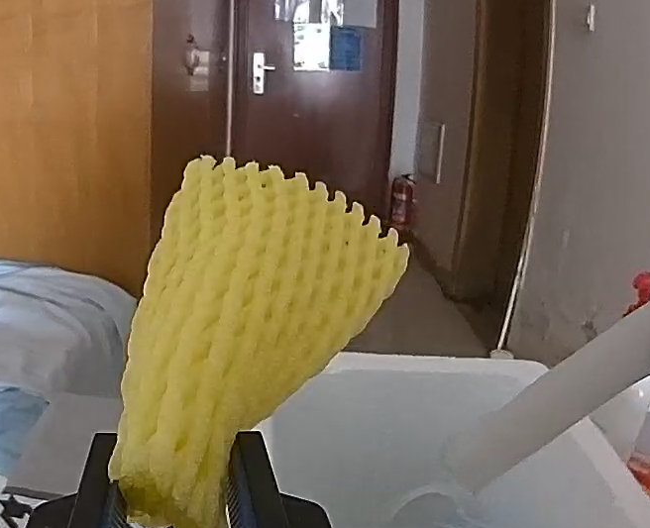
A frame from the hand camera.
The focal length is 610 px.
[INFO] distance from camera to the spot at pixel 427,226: 11 feet
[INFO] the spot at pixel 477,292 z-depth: 10 feet
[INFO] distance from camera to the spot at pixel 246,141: 12 feet
